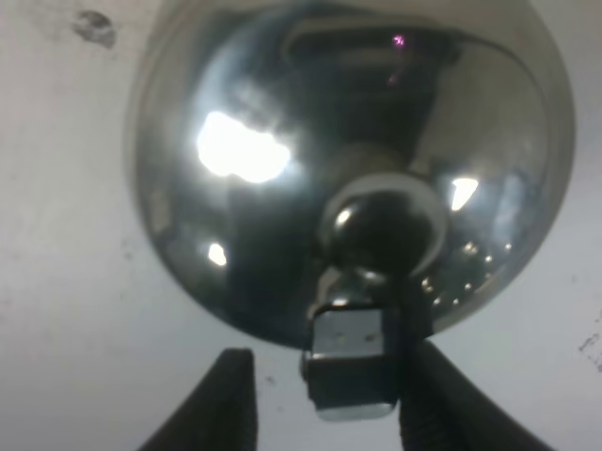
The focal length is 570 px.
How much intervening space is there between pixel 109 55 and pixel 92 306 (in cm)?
8.7

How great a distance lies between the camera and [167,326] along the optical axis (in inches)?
8.20

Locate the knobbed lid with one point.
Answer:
[381, 225]

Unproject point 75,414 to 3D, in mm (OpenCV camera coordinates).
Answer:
(-85, 71, 217)

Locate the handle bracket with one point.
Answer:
[349, 361]

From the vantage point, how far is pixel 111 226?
19.6 centimetres

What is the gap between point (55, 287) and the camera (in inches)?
7.92

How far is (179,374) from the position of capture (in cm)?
21.4

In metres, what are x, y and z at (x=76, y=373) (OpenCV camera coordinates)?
(-0.083, 0.054, 0.212)

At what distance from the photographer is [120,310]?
205 millimetres

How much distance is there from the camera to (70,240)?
0.644ft

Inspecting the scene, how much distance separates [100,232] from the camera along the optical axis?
19.6 centimetres

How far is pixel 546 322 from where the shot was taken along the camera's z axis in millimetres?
210

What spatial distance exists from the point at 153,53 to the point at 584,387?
195 mm

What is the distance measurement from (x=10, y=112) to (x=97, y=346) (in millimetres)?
86

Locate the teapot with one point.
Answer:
(263, 140)

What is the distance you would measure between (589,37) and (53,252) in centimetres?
18.6
